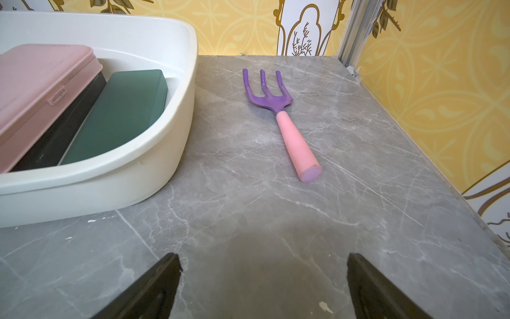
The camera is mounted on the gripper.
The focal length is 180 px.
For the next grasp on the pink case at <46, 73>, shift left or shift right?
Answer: Left
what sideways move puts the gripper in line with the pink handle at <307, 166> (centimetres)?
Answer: Right: 5.0 centimetres
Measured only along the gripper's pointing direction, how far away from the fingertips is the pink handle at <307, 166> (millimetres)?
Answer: About 106 millimetres
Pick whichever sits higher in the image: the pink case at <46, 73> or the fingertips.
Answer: The pink case at <46, 73>
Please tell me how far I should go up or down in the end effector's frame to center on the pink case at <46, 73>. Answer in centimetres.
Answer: Up: 7.9 centimetres
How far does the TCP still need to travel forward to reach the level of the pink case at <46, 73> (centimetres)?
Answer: About 15.1 centimetres
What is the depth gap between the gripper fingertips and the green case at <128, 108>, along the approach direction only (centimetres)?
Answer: About 15.6 centimetres
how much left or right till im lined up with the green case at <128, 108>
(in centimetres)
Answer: Left: 16.0 centimetres
